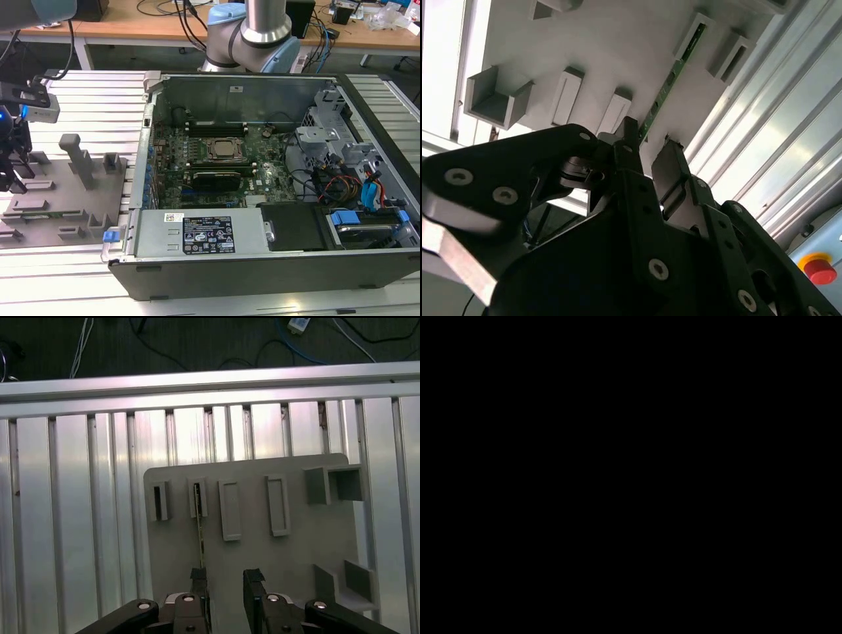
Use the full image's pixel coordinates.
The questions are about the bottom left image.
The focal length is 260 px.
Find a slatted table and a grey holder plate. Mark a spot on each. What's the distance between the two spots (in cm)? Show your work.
Slatted table: at (66, 515), depth ≈ 26.1 cm
Grey holder plate: at (296, 548), depth ≈ 25.6 cm
Difference across the image ≈ 23.3 cm
Depth difference = 26.1 - 25.6 = 0.5 cm
Total distance = sqrt(difference across the image^2 + depth difference^2) = sqrt(23.3^2 + 0.5^2) = 23.3 cm
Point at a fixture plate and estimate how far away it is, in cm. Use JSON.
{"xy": [262, 558], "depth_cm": 25.5}
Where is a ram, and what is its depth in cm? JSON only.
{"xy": [199, 529], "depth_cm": 25.0}
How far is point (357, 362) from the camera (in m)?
1.134
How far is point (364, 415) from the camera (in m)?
0.272
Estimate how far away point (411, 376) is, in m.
0.275
